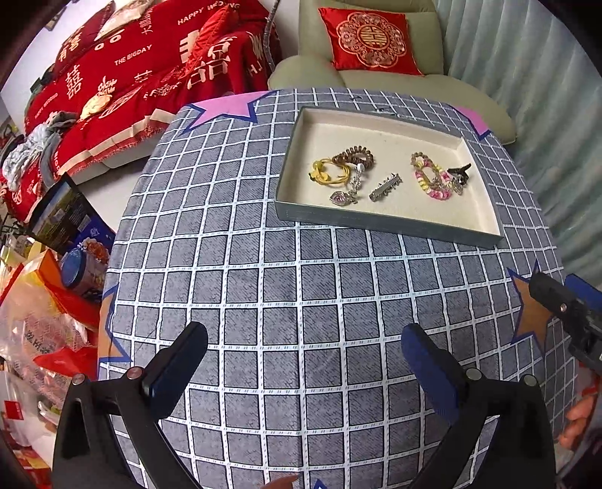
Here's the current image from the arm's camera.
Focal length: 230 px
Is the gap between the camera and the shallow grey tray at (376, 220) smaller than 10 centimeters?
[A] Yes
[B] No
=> [B]
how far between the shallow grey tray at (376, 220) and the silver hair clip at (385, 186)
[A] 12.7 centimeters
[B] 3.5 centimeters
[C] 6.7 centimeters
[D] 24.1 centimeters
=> [C]
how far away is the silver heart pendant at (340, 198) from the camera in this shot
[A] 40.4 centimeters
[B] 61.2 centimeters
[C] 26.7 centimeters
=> [C]
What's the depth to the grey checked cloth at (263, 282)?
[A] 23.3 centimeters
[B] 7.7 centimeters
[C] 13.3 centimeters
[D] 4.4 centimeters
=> [A]
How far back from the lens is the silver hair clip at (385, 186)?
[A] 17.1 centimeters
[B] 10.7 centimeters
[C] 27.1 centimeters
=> [C]
